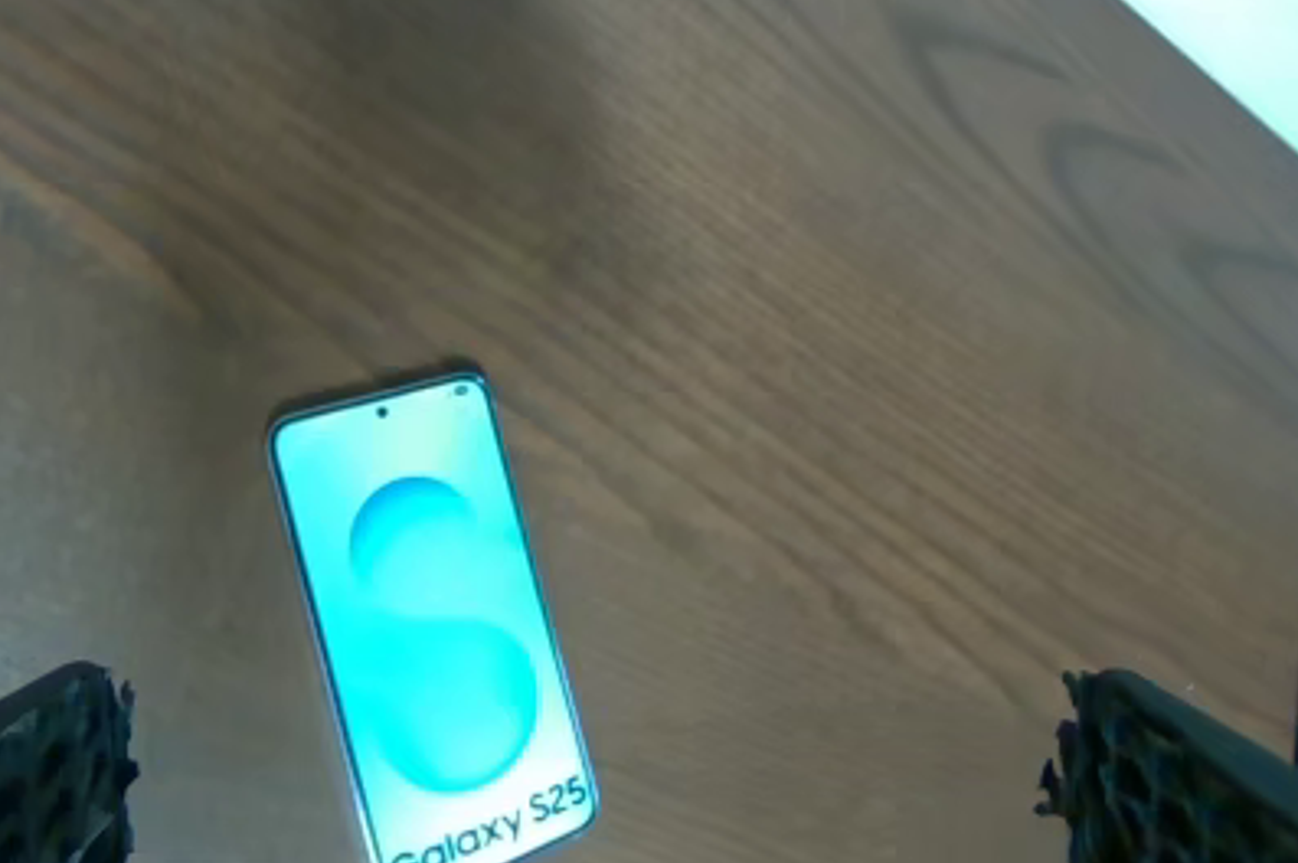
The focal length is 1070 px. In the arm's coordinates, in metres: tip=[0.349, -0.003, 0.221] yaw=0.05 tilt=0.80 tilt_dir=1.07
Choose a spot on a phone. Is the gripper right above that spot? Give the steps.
Phone: at (403, 521)
Spot straight below the gripper: (195, 621)
Error right in the image ≈ 0.055 m
Error up in the image ≈ 0.028 m
Image right, in the arm's axes = (cos(yaw), sin(yaw)) = (cos(0.05), sin(0.05)) = (0.999, 0.050)
Image up, in the arm's axes = (-sin(yaw), cos(yaw)) = (-0.050, 0.999)
Move = error right × image right + error up × image up = 0.055 × (0.999, 0.050) + 0.028 × (-0.050, 0.999) = (0.054, 0.031) m
Target = tip + move = (0.349, -0.003) + (0.054, 0.031) = (0.403, 0.028) m
Distance to move = √(0.054² + 0.031²) = 0.062 m
Lined up (within 0.02 m)? 0.062 ≥ 0.02, so no
